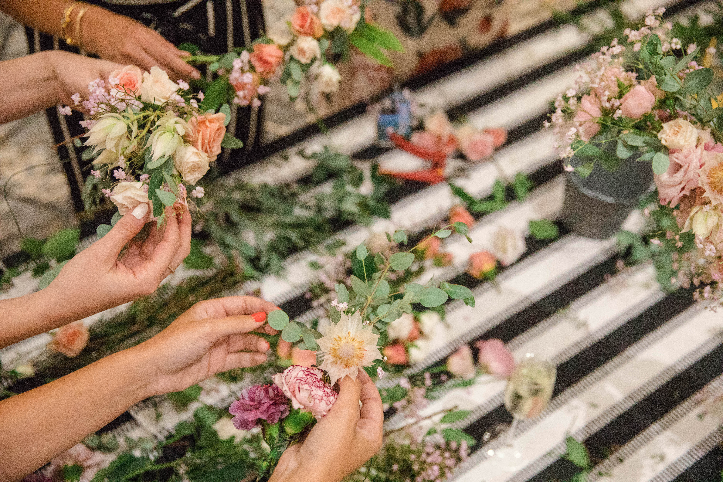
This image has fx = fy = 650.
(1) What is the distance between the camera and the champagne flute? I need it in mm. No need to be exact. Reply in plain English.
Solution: It's roughly 842 mm from the lens.
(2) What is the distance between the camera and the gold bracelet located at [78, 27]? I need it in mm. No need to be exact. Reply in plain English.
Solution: It's roughly 812 mm from the lens.
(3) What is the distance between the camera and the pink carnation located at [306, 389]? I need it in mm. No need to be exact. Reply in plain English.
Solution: It's roughly 574 mm from the lens.
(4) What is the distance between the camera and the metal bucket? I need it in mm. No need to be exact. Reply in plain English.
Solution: It's roughly 877 mm from the lens.
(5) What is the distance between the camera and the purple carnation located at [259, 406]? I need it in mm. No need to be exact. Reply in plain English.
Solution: It's roughly 589 mm from the lens.
